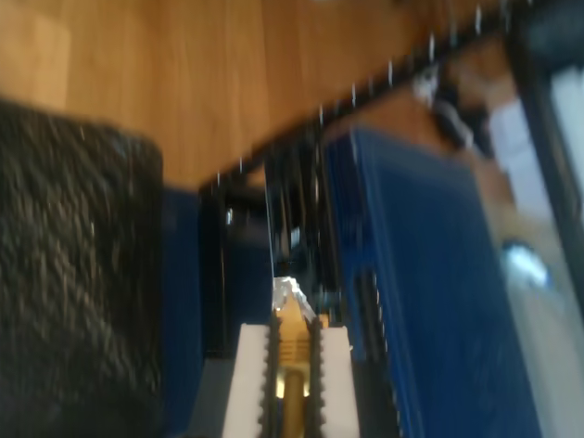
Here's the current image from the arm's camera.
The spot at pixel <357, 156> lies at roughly 52.4 cm from the camera.
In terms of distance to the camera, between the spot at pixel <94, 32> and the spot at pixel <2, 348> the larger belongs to the spot at pixel <94, 32>.
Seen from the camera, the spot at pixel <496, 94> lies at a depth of 330.0 cm.
